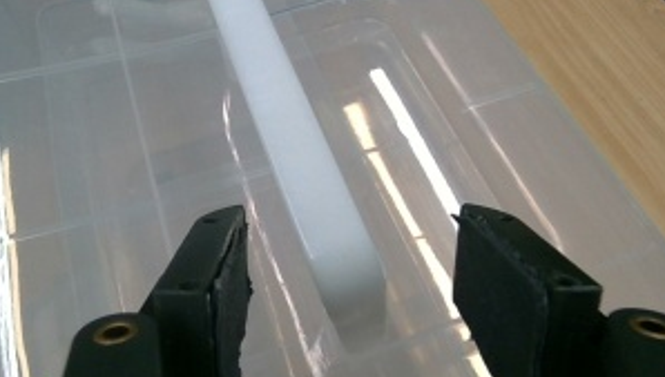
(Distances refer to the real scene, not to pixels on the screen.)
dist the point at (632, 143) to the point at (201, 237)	39.3 centimetres
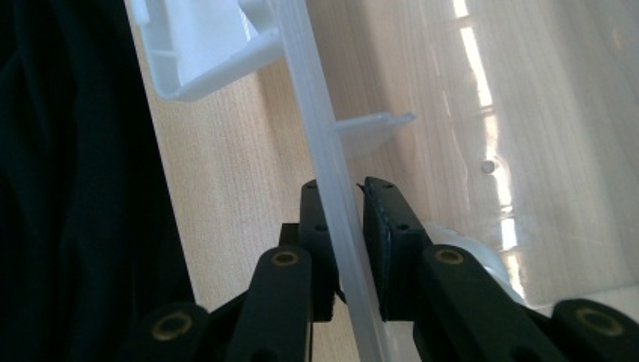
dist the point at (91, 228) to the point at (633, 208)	27.0 centimetres
